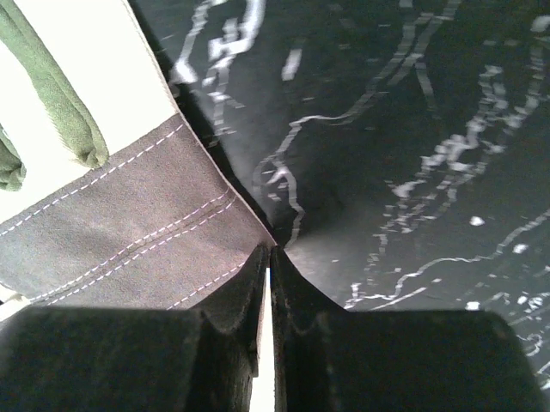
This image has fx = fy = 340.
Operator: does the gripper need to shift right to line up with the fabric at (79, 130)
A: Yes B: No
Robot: B
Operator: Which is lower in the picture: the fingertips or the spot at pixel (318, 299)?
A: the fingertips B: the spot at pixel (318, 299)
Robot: B
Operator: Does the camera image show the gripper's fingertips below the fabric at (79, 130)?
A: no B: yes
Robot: B
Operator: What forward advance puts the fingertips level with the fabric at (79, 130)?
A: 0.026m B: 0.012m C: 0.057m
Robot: A
